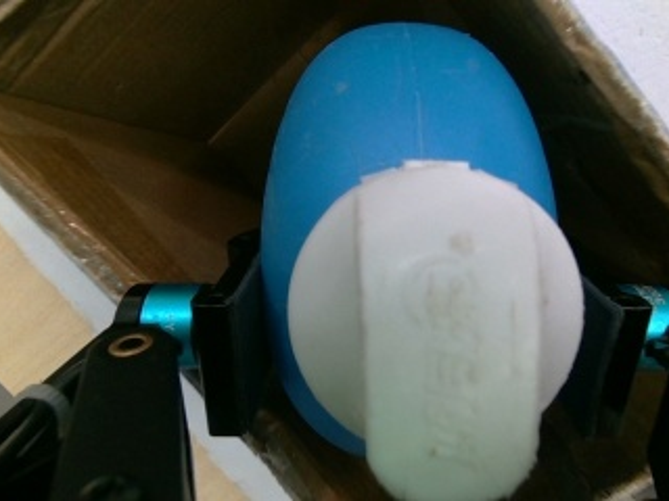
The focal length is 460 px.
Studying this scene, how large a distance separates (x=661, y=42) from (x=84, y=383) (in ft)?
0.94

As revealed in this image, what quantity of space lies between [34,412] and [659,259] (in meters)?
0.12

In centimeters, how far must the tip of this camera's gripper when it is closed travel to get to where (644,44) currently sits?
21.5

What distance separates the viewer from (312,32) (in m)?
0.23

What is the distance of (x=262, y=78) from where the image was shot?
240 millimetres

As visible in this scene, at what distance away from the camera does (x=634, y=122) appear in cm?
8.0

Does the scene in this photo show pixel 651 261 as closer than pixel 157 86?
Yes

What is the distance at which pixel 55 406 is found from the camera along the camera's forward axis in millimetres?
70

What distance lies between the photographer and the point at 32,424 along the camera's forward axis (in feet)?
0.22

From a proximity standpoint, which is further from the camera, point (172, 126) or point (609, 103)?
point (172, 126)

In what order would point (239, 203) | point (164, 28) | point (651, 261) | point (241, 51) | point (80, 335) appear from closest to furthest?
point (651, 261) → point (164, 28) → point (241, 51) → point (239, 203) → point (80, 335)

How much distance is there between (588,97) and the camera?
86mm

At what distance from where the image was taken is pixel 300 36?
0.23 metres

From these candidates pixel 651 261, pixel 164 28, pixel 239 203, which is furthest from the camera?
pixel 239 203

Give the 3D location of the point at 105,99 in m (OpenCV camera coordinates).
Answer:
(-0.075, -0.050, 0.152)

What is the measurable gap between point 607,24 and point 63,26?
243mm

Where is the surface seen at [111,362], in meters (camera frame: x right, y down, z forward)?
(-0.032, 0.016, 0.067)

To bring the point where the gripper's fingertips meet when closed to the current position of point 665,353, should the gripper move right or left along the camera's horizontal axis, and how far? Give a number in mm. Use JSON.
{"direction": "right", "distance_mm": 40}

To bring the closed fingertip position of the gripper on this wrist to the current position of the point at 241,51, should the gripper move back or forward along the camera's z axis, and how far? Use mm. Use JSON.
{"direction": "forward", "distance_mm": 85}

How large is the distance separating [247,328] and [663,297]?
75 millimetres

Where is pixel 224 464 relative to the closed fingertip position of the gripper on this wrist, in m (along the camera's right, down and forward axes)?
(-0.081, 0.120, 0.161)

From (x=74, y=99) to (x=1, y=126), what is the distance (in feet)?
0.13

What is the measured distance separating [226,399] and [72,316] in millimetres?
250

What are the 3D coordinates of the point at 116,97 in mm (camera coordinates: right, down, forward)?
(-73, -52, 156)

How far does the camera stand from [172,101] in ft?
0.62

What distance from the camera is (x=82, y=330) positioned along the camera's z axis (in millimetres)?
285

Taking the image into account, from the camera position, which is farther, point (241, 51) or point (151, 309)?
point (241, 51)
